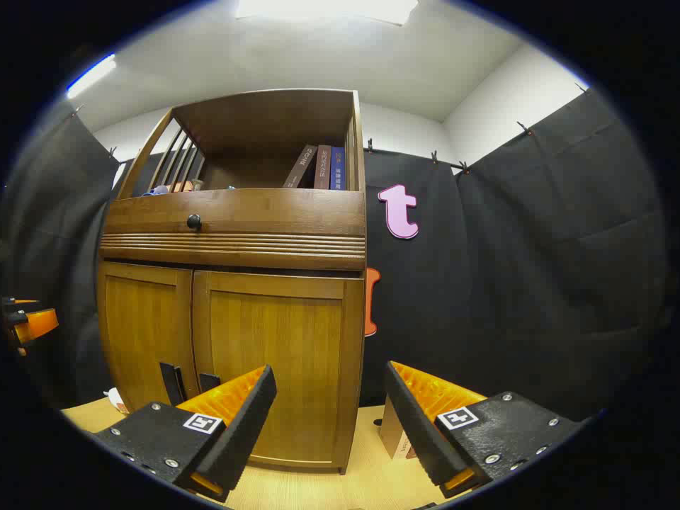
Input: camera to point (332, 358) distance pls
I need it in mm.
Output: 315 mm
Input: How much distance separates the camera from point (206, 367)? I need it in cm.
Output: 28.2 cm
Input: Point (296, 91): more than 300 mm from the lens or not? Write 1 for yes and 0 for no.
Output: 1
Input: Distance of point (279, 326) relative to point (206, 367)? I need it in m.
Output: 0.159 m
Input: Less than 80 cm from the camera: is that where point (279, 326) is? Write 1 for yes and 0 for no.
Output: 1
